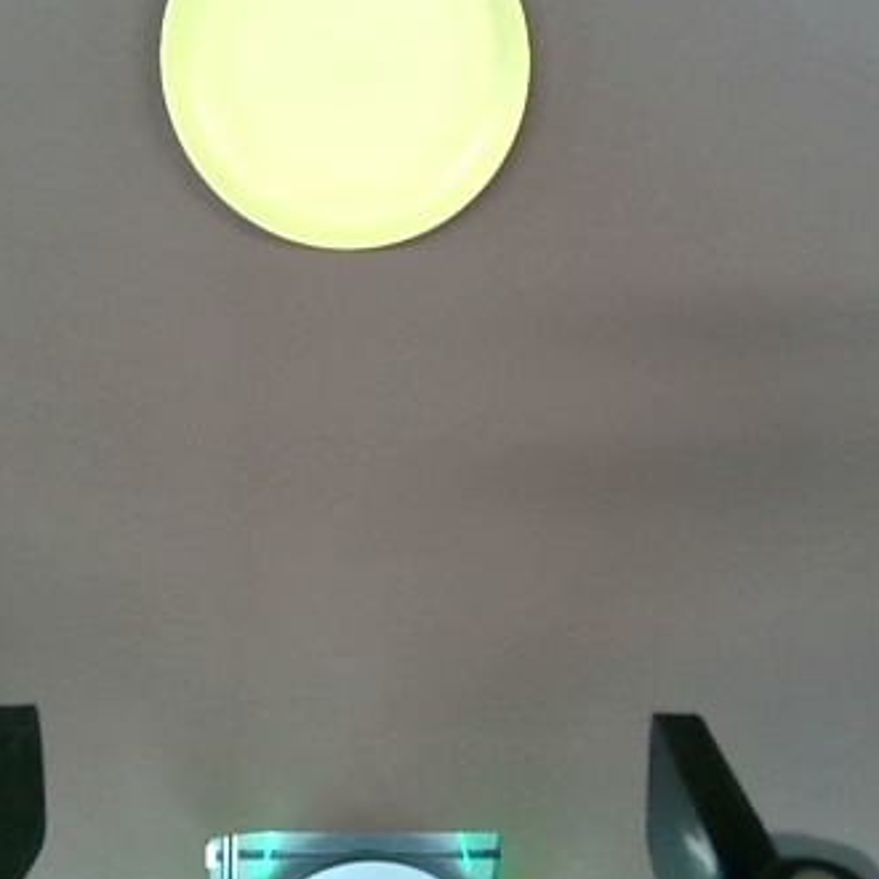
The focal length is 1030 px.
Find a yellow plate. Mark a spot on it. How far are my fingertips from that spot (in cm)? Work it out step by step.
Where the fingertips would meet: at (357, 739), depth ~ 16.4 cm
Yellow plate: at (344, 54), depth ~ 52.6 cm
Forward = object depth - fingertip depth = 52.6 - 16.4 = 36.2 cm
Right of the fingertips ~ -3.0 cm
Down from the fingertips ~ -21.7 cm
Total distance = sqrt(forward**2 + right**2 + down**2) = sqrt(36.2**2 + (-3.0)**2 + (-21.7)**2) = 42.3 cm
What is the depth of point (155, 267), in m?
0.56
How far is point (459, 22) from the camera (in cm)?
52.4
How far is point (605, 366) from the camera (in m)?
0.59
